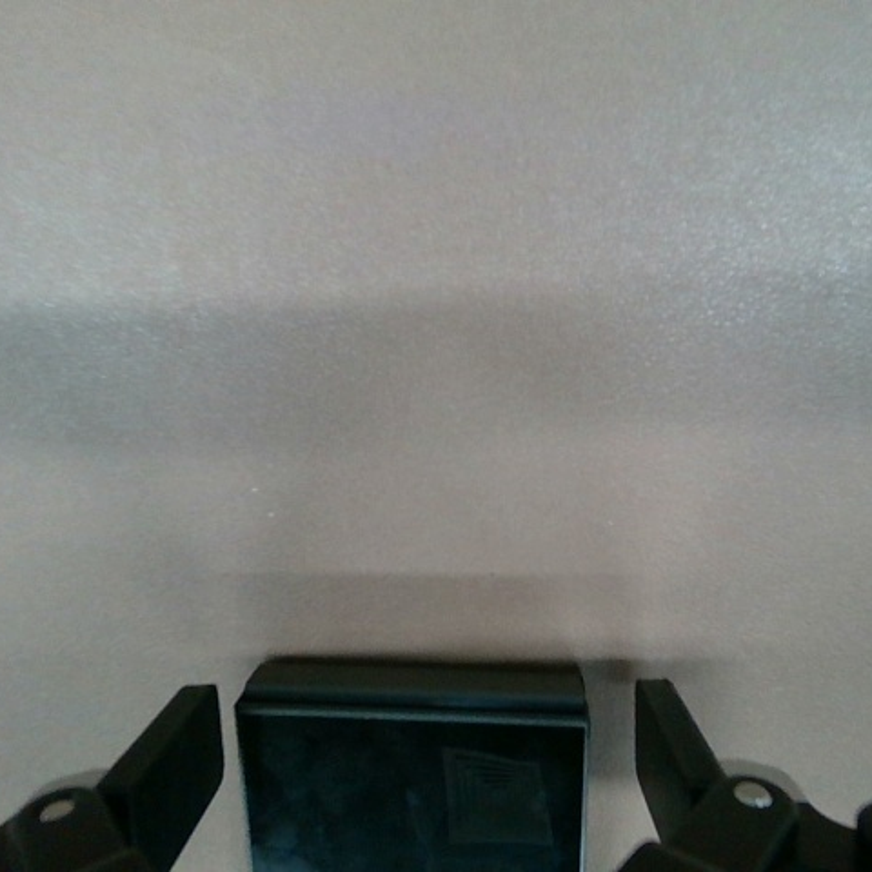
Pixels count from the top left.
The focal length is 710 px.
- What distance is the phone at (411, 763) from the robot's fingertips in cm? Tell me briefly.
- roughly 2.4 cm
